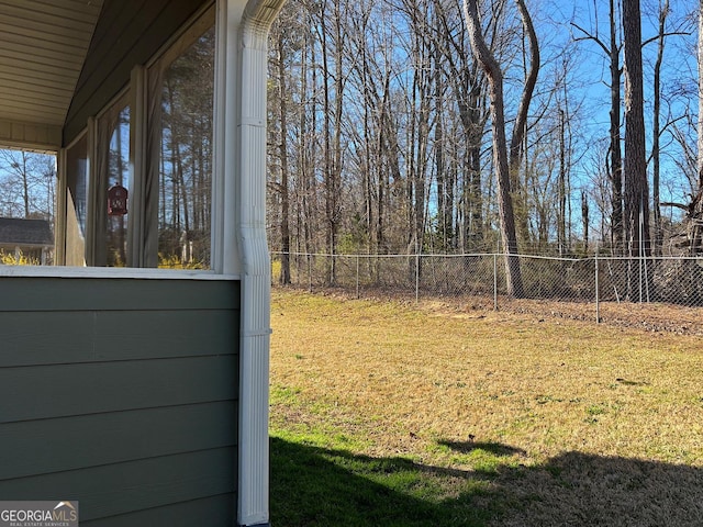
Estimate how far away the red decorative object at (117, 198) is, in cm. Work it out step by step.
Edges: (117, 184), (117, 216)
Physical size ≈ 22.5 cm
Apparent size = 216 - 184 = 32 px
Focal length ≈ 530 px
Distance = focal length × physical size / apparent size = 530 × 22.5 / 32 = 372.7 cm
